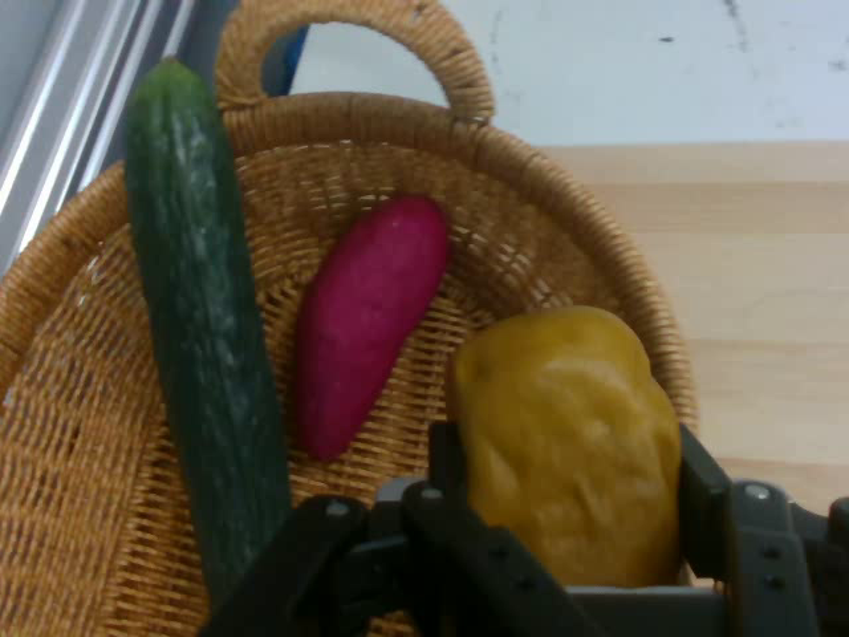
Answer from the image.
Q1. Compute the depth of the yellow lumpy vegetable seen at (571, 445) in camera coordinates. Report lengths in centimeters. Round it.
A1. Approx. 15 centimeters.

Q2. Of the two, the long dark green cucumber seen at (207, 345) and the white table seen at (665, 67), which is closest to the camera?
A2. The long dark green cucumber.

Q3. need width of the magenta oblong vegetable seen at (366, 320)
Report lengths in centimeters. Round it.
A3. Approx. 4 centimeters.

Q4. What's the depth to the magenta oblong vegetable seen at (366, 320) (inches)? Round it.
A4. Approx. 12 inches.

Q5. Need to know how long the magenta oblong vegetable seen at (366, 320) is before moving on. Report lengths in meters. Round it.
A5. Approx. 0.10 meters.

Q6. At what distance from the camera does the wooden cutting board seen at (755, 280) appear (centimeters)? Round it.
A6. Approx. 33 centimeters.

